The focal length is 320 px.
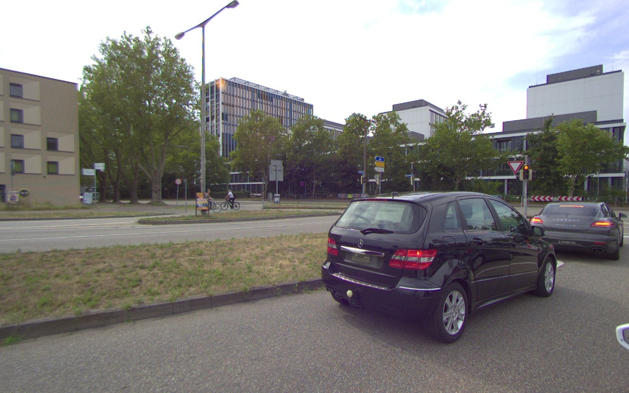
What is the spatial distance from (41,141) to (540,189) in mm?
58708

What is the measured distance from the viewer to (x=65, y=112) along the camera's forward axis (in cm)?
4058

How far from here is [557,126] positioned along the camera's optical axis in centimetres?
3412

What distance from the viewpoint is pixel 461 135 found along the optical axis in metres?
40.2

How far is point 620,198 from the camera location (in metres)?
33.1

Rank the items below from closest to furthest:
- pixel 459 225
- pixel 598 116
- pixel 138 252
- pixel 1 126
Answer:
1. pixel 459 225
2. pixel 138 252
3. pixel 1 126
4. pixel 598 116

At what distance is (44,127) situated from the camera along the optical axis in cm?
3907

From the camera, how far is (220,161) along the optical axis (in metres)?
77.5

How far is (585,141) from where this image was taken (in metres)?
36.0

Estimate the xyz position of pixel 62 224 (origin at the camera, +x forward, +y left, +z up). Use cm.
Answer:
(1267, 975, -104)

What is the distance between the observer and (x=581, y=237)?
7.82 meters

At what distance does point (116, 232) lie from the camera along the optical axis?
33.0 ft

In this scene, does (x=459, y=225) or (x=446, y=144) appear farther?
(x=446, y=144)

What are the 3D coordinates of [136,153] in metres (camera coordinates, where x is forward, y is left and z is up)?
(51.49, 28.09, 6.56)

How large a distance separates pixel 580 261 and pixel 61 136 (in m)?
50.5

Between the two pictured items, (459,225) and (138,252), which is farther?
(138,252)

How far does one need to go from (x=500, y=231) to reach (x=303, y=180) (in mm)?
55158

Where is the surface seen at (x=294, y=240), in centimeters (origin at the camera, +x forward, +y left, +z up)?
(814, 49, -105)

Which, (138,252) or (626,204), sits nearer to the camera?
(138,252)

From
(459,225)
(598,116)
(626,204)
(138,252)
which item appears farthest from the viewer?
(598,116)

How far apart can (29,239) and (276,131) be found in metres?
58.2

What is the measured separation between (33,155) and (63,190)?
4839 mm

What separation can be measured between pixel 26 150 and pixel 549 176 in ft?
198
